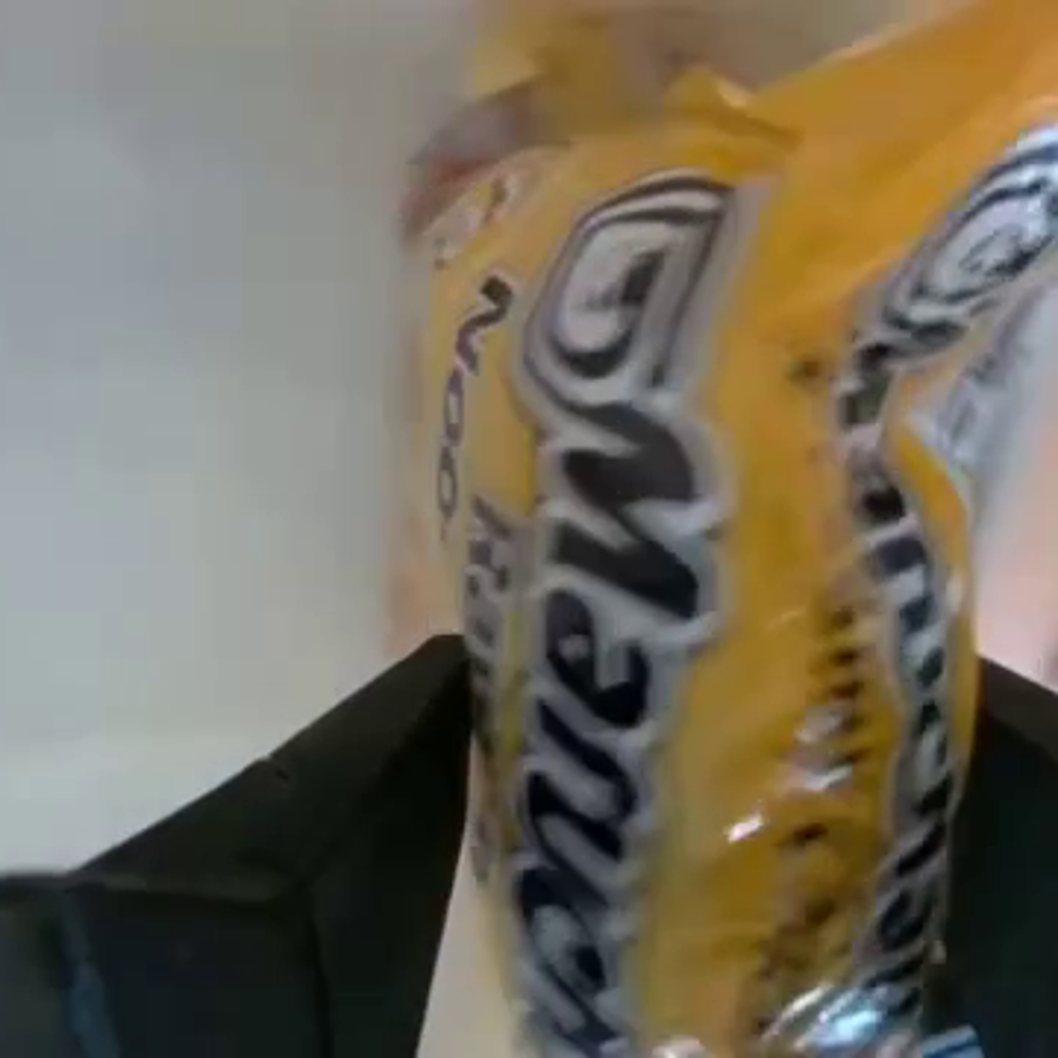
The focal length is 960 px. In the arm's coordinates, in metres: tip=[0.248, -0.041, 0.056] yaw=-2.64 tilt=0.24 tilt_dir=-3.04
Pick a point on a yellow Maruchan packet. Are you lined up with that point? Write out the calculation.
Yellow Maruchan packet: at (762, 530)
Going straight down, the gripper lands at: (663, 693)
Offset right in the image ≈ -0.003 m
Offset up in the image ≈ 0.035 m
Image right, in the arm's axes = (cos(yaw), sin(yaw)) = (cos(-2.64), sin(-2.64)) = (-0.877, -0.481)
Image up, in the arm's axes = (-sin(yaw), cos(yaw)) = (0.481, -0.877)
Move = offset right · image right + offset up · image up = -0.003 · (-0.877, -0.481) + 0.035 · (0.481, -0.877) = (0.019, -0.029) m
Goal = tip + move = (0.248, -0.041) + (0.019, -0.029) = (0.267, -0.070) m
Distance to move = √(0.019² + (-0.029)²) = 0.035 m
Lined up (within 0.02 m)? 0.035 ≥ 0.02, so no
